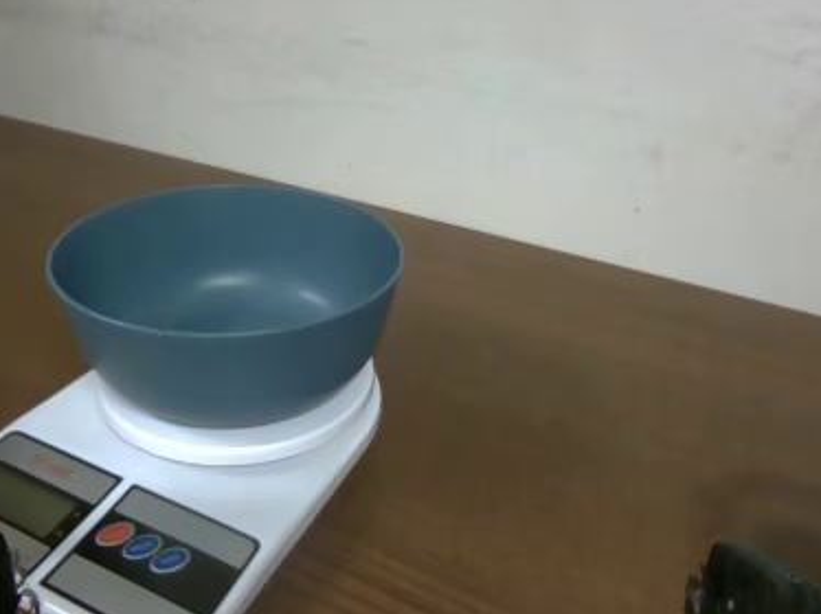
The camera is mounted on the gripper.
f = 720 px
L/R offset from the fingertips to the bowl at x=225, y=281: 0.084 metres to the left
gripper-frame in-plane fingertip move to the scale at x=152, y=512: 0.091 metres to the left and 0.134 metres down
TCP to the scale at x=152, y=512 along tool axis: 0.169 metres
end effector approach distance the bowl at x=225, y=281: 0.320 metres
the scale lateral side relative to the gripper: left
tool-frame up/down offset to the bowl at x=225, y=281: 0.090 metres down
